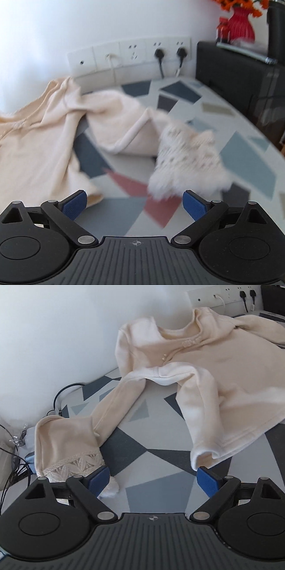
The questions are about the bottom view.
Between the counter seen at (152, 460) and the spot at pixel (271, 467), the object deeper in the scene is the counter seen at (152, 460).
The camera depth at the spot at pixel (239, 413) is 9 in.
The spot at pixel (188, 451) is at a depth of 9 in.
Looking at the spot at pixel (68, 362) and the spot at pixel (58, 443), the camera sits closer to the spot at pixel (58, 443).
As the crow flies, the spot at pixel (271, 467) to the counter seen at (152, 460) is 7 in.
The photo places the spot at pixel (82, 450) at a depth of 10 in.
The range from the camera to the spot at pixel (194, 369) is 10 in.
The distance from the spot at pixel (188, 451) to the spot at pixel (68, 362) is 18 in.
